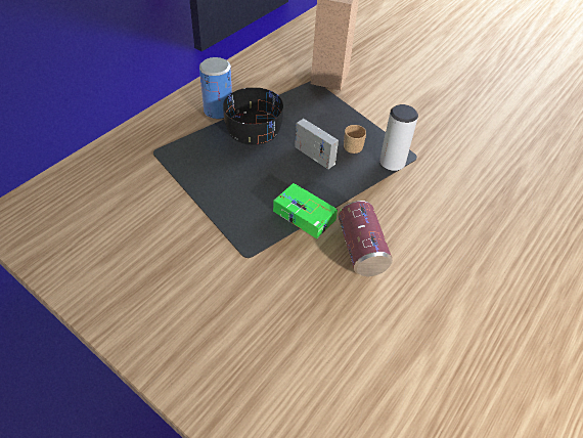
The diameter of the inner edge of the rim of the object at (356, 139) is 4.2 cm.
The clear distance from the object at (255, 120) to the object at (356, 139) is 13.5 cm.
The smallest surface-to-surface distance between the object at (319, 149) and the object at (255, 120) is 4.4 cm.
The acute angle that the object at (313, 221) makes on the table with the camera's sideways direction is 39 deg.
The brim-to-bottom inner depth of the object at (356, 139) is 3.9 cm.
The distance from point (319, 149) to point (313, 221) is 18.6 cm.
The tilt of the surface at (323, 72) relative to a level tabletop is 90 deg.
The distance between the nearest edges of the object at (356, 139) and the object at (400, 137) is 4.2 cm.
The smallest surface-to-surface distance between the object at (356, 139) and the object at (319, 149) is 4.8 cm.
